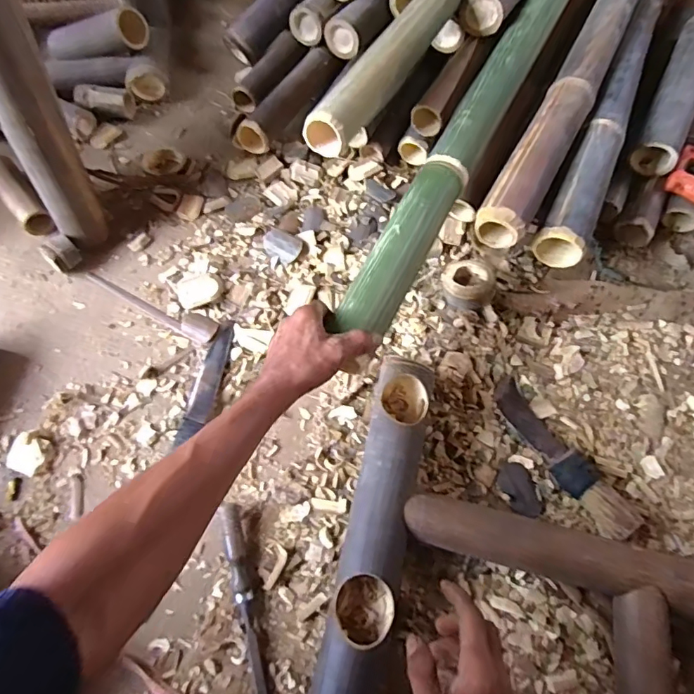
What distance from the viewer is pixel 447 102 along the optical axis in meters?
0.755

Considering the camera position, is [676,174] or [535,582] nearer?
[535,582]

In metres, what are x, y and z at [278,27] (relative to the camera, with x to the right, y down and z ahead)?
(-0.136, -0.628, 0.914)

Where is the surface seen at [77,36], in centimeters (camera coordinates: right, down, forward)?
(-49.0, -56.6, 83.2)

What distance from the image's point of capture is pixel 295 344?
507mm

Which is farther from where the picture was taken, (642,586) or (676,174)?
(676,174)

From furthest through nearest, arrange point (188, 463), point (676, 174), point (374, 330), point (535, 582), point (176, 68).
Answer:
point (176, 68), point (676, 174), point (535, 582), point (374, 330), point (188, 463)

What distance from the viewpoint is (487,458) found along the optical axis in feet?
2.266

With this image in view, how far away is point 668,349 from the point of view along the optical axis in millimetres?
765

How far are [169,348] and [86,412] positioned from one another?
138 millimetres

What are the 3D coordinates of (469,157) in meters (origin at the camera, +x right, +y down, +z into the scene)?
(0.168, -0.266, 0.678)

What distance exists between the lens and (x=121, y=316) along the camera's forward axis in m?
0.734

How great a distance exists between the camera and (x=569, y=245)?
669mm

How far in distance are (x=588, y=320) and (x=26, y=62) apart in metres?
0.837

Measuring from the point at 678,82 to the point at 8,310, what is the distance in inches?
44.98

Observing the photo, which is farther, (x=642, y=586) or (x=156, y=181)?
(x=156, y=181)

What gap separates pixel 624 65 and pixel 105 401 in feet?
3.131

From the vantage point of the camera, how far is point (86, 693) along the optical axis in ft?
1.864

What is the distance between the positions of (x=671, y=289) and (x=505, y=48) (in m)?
0.466

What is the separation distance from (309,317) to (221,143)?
51.8 cm

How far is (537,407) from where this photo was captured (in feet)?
2.386

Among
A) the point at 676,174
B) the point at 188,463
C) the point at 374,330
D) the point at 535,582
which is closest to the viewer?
the point at 188,463

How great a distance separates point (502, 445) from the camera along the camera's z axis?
2.290 feet
